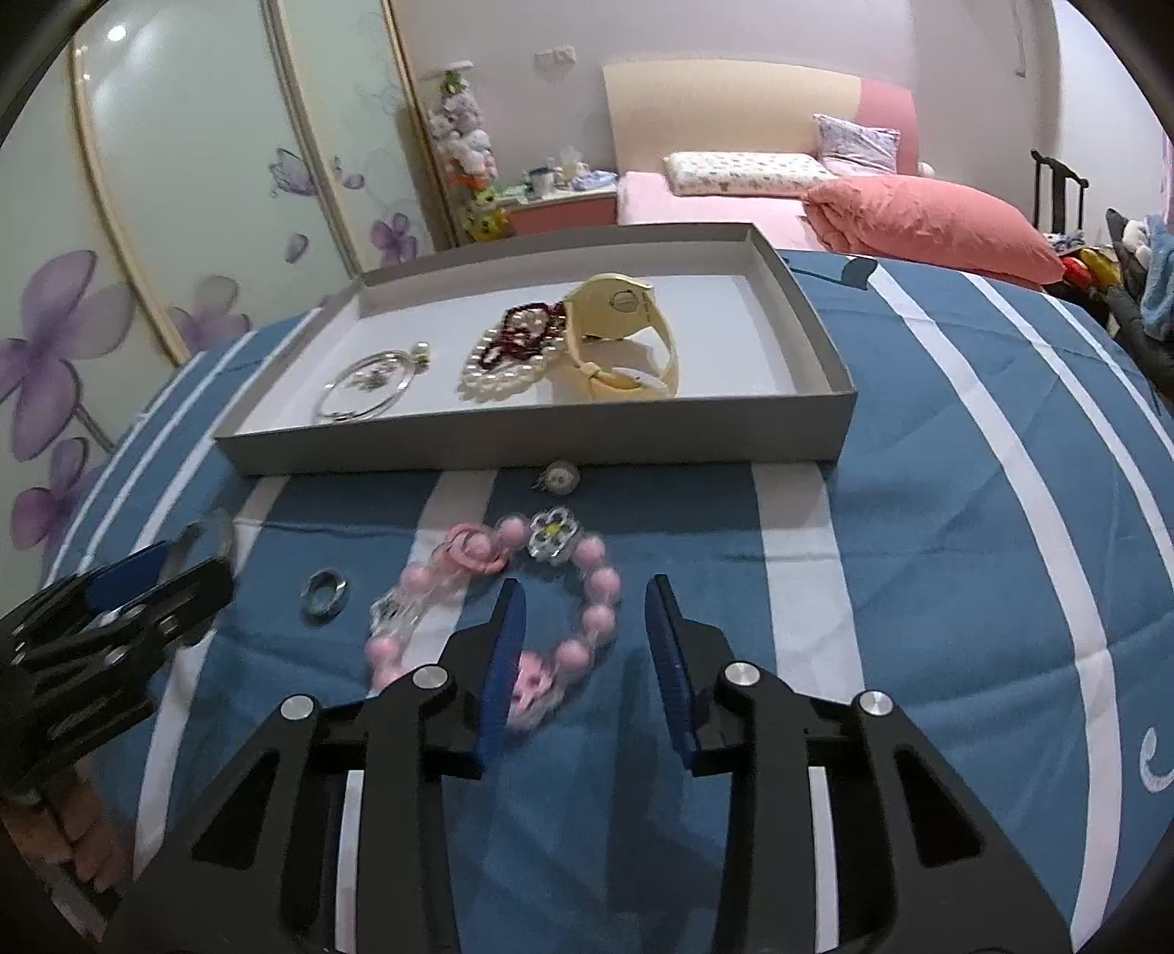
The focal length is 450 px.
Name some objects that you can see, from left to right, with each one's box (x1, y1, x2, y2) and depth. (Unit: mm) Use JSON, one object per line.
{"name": "white gray box", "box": [214, 224, 856, 476], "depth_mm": 202}
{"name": "silver bangle", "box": [313, 342, 430, 423], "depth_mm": 266}
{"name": "pink bead bracelet", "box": [365, 507, 621, 730], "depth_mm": 154}
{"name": "pink ring", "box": [445, 522, 508, 575], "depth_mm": 161}
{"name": "beige wristwatch", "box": [563, 273, 679, 400], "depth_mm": 220}
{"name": "pink blanket", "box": [618, 172, 827, 251], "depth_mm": 1429}
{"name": "white pillow", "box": [665, 152, 836, 197], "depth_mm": 1379}

